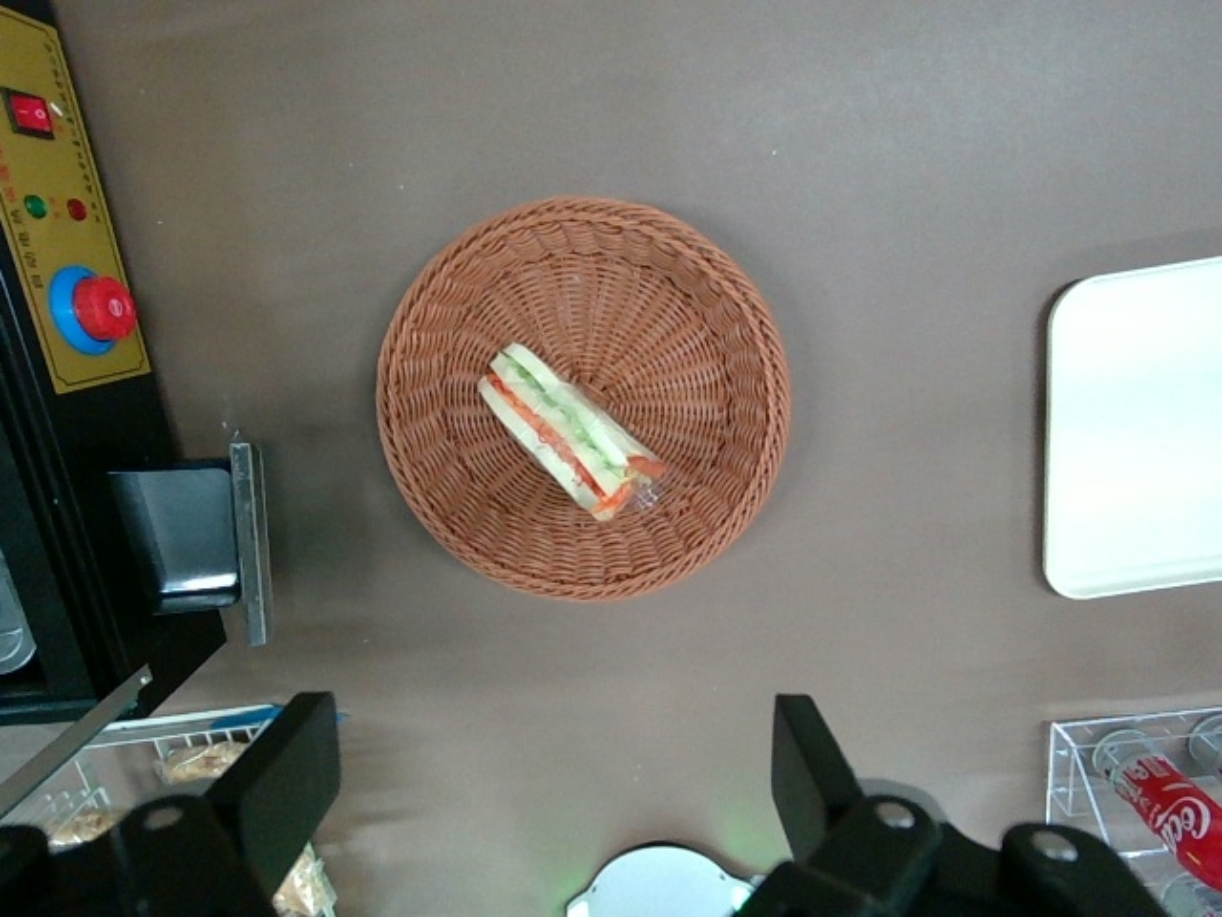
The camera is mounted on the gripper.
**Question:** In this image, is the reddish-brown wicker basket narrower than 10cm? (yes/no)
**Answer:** no

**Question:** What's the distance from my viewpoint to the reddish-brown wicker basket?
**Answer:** Somewhere near 54.0cm.

